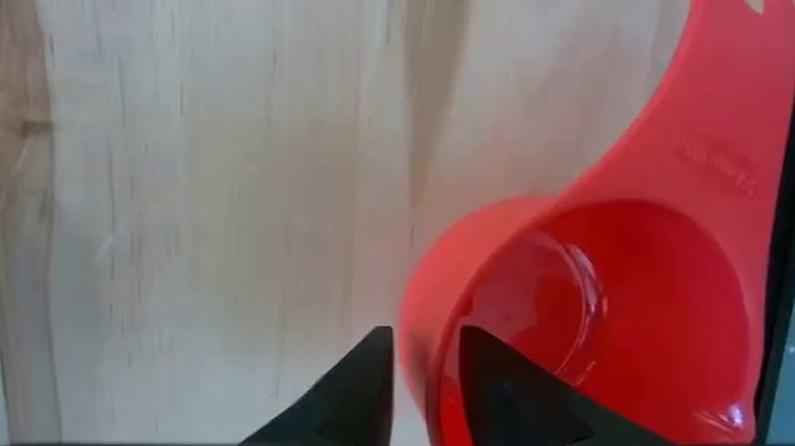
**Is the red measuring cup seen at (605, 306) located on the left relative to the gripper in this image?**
No.

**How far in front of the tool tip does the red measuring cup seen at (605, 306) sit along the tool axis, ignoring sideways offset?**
About 1.0 in.

